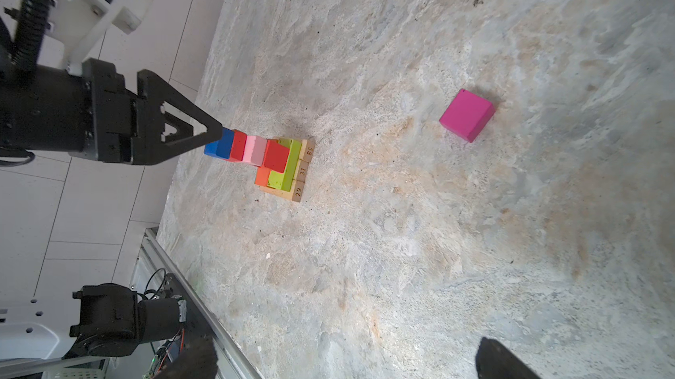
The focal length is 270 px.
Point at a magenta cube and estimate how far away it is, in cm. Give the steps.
Pixel: (470, 110)
Opposite edges: (450, 103), (484, 126)
Size in the image = √((484 - 450)² + (126 - 103)²) = 41 px
True size ≈ 3.2 cm
Distance = focal length × true size / size in the image = 270 × 3.2 / 41 = 21.1 cm
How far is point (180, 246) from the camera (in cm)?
54.0
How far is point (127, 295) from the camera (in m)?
0.403
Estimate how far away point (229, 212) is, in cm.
44.4
